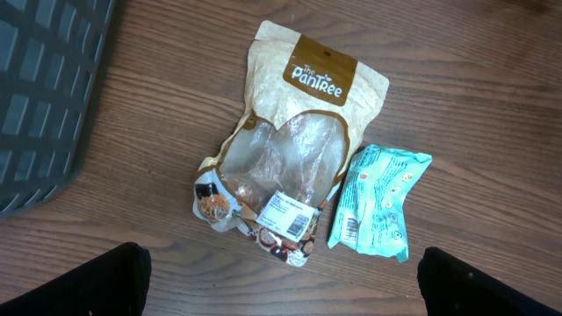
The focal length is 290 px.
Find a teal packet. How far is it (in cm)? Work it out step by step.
Position in the image: (379, 197)
Endpoints: (366, 254), (393, 148)
Size in the image = sqrt((393 - 366)**2 + (254 - 148)**2) = 109 px
Actual size ~ 11.2 cm
Distance from the camera = focal length * actual size / size in the image = 290 * 11.2 / 109 = 29.8 cm
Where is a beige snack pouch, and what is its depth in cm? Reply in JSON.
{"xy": [299, 141], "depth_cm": 27.9}
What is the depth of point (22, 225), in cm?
28.9
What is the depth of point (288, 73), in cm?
28.3
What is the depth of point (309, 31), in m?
0.316
